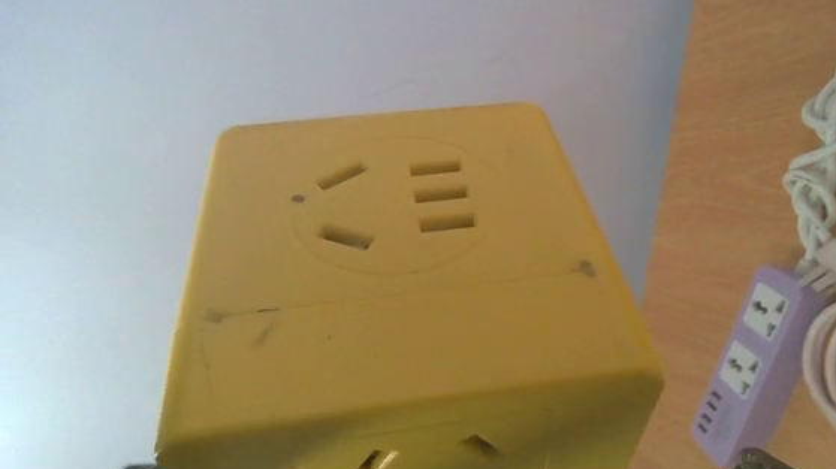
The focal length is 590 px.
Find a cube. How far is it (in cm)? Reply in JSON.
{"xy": [404, 350], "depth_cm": 7.0}
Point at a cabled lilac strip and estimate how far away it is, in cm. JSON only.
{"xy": [755, 365], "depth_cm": 43.1}
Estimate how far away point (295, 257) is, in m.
0.080
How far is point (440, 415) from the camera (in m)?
0.068
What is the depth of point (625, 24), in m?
0.662
